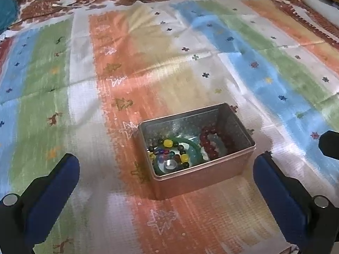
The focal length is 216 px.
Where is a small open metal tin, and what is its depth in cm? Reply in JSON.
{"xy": [235, 158], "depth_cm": 25.7}
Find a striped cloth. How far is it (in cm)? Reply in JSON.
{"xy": [197, 62], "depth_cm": 49.5}
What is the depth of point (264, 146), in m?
0.32
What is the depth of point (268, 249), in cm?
19.2
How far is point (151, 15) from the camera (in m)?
0.68
